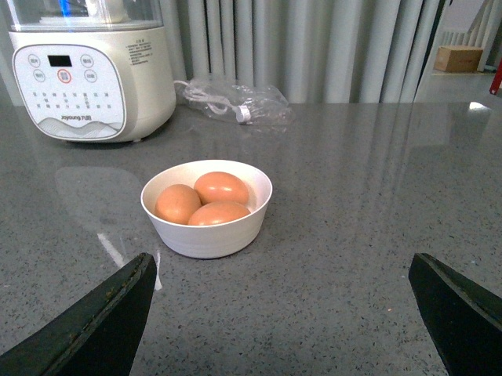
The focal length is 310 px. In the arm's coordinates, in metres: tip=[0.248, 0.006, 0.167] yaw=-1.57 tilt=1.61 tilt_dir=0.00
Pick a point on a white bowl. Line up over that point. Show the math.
White bowl: pixel (215, 240)
Spot straight below the gripper: below the image
Error right in the image ≈ -0.039 m
Error up in the image ≈ 0.123 m
Image right, in the arm's axes = (cos(yaw), sin(yaw)) = (cos(-1.57), sin(-1.57)) = (0.001, -1.000)
Image up, in the arm's axes = (-sin(yaw), cos(yaw)) = (1.000, 0.001)
Move = error right * image right + error up * image up = -0.039 * (0.001, -1.000) + 0.123 * (1.000, 0.001) = (0.123, 0.039) m
Target = tip + move = (0.248, 0.006) + (0.123, 0.039) = (0.371, 0.045) m
Distance to move = sqrt(0.123^2 + 0.039^2) = 0.129 m
Lined up already (within 0.02 m)? 0.129 >= 0.02, so no
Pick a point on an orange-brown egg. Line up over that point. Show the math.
Orange-brown egg: pixel (216, 186)
Spot straight below the gripper: below the image
Error right in the image ≈ -0.044 m
Error up in the image ≈ 0.192 m
Image right, in the arm's axes = (cos(yaw), sin(yaw)) = (cos(-1.57), sin(-1.57)) = (0.001, -1.000)
Image up, in the arm's axes = (-sin(yaw), cos(yaw)) = (1.000, 0.001)
Move = error right * image right + error up * image up = -0.044 * (0.001, -1.000) + 0.192 * (1.000, 0.001) = (0.192, 0.044) m
Target = tip + move = (0.248, 0.006) + (0.192, 0.044) = (0.440, 0.050) m
Distance to move = sqrt(0.192^2 + 0.044^2) = 0.197 m
Lined up already (within 0.02 m)? 0.197 >= 0.02, so no
